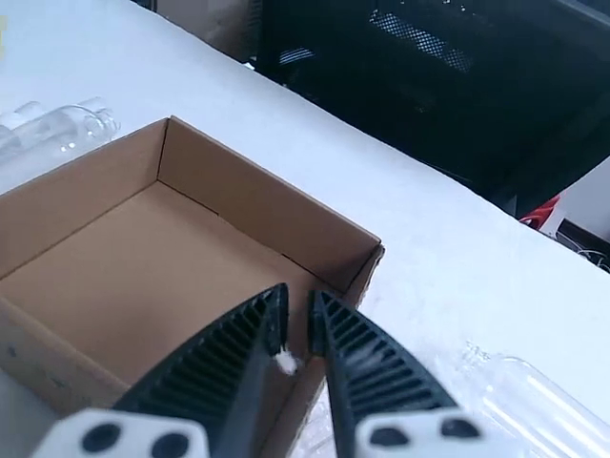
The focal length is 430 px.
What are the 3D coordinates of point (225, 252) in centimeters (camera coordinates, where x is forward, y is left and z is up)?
(27.5, 4.7, -1.9)

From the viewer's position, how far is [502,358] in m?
0.294

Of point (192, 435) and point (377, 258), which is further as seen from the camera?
point (377, 258)

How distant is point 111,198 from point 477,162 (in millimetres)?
449

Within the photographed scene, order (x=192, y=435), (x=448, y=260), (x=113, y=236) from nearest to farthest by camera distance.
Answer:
(x=192, y=435)
(x=113, y=236)
(x=448, y=260)

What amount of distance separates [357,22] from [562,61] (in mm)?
222

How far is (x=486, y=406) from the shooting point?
0.855 feet

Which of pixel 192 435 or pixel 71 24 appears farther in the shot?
pixel 71 24

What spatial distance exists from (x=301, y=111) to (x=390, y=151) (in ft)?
0.335

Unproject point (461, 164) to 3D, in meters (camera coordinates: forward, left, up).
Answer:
(0.561, -0.209, 0.075)

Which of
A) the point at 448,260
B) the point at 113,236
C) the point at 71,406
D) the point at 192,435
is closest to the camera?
the point at 192,435

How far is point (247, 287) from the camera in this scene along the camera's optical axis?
0.262 m

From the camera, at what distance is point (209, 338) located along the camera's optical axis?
106mm

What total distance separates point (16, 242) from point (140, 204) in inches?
3.15

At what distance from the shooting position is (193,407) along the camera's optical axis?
0.084 meters

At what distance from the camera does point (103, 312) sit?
0.724 feet

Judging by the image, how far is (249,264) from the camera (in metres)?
0.275

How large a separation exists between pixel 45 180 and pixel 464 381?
258 millimetres

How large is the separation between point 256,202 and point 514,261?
248mm

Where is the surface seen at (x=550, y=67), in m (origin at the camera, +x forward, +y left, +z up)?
(0.448, -0.259, 0.161)

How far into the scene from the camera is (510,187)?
0.544 metres

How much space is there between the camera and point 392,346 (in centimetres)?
10.3

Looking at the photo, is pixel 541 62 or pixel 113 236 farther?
pixel 541 62
